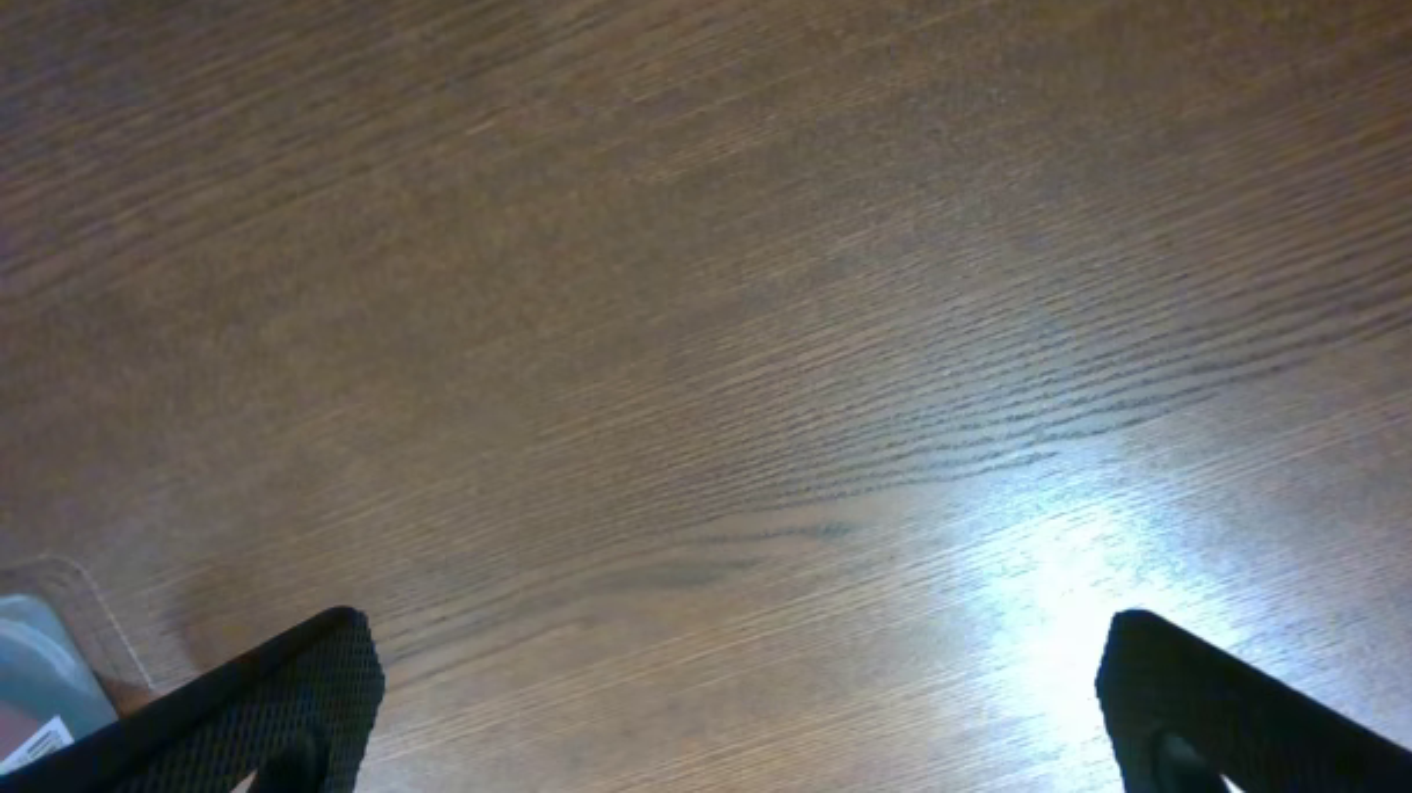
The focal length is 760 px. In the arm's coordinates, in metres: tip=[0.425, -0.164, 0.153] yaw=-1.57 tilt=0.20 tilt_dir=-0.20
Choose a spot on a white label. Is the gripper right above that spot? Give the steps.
White label: pixel (54, 726)
Where the gripper would land: (718, 366)
Gap right in the image ≈ -0.239 m
Gap up in the image ≈ -0.132 m
Image right, in the arm's axes = (cos(yaw), sin(yaw)) = (cos(-1.57), sin(-1.57)) = (0.001, -1.000)
Image up, in the arm's axes = (-sin(yaw), cos(yaw)) = (1.000, 0.001)
Move = gap right * image right + gap up * image up = -0.239 * (0.001, -1.000) + (-0.132) * (1.000, 0.001) = (-0.132, 0.239) m
Target = tip + move = (0.425, -0.164) + (-0.132, 0.239) = (0.293, 0.075) m
Length of the move = sqrt((-0.132)^2 + 0.239^2) = 0.273 m
Lined up (within 0.02 m)? 0.273 >= 0.02, so no
